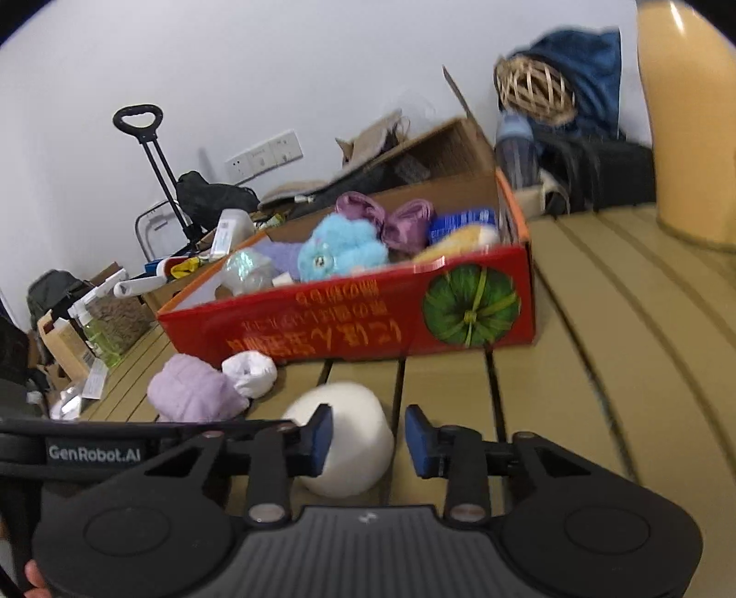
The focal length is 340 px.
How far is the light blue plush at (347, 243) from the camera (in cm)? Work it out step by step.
True size ≈ 7.5 cm
Edges: (300, 251), (376, 239)
Apparent size = √((376 - 300)² + (251 - 239)²) = 77 px
Distance from the camera = focal length · true size / apparent size = 340 · 7.5 / 77 = 33.1 cm
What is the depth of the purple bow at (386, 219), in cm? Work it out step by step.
True size ≈ 10.2 cm
Edges: (335, 207), (428, 230)
Apparent size = √((428 - 335)² + (230 - 207)²) = 96 px
Distance from the camera = focal length · true size / apparent size = 340 · 10.2 / 96 = 36.1 cm
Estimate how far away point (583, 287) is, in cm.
22.6
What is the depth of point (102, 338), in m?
0.440
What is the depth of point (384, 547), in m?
0.048
